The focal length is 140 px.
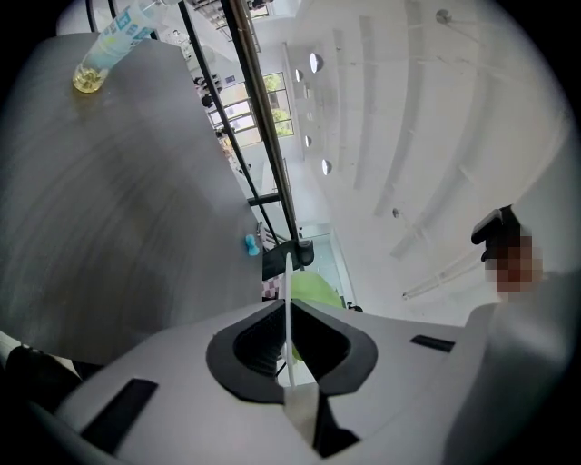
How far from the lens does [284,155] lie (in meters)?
6.37

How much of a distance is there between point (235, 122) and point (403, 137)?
6.23 meters

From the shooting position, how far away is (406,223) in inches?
107.27

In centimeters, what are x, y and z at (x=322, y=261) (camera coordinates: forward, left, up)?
(508.4, -124.9, -109.4)

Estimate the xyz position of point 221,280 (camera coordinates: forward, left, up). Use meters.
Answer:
(0.457, 0.253, -0.175)

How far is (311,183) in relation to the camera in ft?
19.81

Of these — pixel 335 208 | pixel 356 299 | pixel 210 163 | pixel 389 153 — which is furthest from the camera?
pixel 335 208

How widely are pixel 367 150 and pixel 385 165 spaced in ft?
2.90

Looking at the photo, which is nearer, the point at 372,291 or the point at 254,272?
the point at 254,272

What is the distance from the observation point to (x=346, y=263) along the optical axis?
4.48 metres

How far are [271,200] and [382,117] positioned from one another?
3774 millimetres

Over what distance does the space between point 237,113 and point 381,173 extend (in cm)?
607.2

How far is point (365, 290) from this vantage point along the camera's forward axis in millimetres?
3920

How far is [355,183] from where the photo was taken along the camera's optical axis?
14.143 ft

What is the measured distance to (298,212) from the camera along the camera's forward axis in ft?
18.20

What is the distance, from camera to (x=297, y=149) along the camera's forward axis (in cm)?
626.7

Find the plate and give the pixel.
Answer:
(289, 299)

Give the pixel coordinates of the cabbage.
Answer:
[316,291]

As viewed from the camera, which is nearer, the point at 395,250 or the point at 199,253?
the point at 199,253
